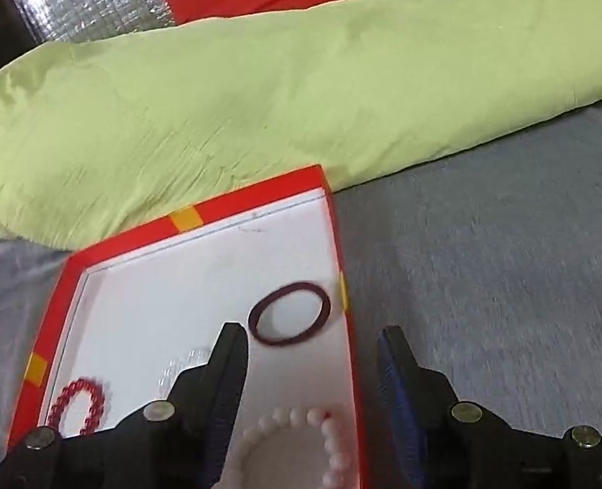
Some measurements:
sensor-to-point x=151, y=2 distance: 75.7 cm.
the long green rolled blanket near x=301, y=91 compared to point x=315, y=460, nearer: Point x=315, y=460.
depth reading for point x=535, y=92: 26.8 cm.
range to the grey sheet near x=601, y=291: 18.7 cm.
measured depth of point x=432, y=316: 22.3 cm.
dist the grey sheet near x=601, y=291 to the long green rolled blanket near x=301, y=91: 26.0 cm.
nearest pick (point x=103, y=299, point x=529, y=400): Point x=529, y=400.
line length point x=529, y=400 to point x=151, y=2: 96.3 cm.
